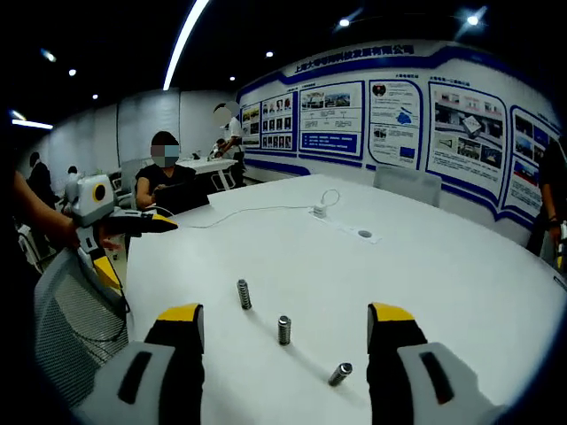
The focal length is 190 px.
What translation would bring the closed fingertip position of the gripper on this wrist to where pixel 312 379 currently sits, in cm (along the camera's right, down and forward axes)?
(2.7, 13.3, 3.8)

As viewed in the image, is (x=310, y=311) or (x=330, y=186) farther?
(x=330, y=186)

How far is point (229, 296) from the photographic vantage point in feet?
0.97

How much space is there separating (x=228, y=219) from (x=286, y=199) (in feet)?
0.90

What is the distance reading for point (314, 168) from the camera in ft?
9.31

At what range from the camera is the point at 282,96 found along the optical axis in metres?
2.83

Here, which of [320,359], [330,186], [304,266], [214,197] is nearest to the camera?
[320,359]

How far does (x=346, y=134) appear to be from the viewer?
86.21 inches

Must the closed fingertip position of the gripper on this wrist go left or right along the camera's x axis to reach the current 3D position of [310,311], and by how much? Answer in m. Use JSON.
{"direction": "right", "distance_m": 0.034}

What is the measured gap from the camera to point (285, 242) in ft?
1.53

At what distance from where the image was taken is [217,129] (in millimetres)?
4114

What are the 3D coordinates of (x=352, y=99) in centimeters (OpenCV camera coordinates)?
(83.7, -153.7, 192.6)

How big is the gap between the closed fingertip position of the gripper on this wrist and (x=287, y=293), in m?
0.19

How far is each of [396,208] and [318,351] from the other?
2.258ft

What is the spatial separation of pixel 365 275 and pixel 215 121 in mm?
4823

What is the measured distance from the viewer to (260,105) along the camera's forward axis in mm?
3353

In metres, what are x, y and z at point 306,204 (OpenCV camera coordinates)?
(0.074, -0.056, 0.712)

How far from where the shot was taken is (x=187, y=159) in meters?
3.09

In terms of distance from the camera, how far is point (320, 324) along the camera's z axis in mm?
245

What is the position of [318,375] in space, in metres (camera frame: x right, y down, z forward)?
(0.039, 0.192, 0.167)

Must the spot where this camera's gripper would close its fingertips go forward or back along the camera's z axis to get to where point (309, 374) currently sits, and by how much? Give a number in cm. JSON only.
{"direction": "forward", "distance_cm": 4.5}

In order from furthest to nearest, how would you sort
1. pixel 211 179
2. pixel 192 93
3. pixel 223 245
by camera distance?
pixel 192 93
pixel 211 179
pixel 223 245

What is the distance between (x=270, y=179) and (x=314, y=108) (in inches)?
71.84

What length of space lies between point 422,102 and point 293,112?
205.9cm

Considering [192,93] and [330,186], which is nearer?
[330,186]

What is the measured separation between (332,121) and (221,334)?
266.2cm

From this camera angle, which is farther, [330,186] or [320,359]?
[330,186]
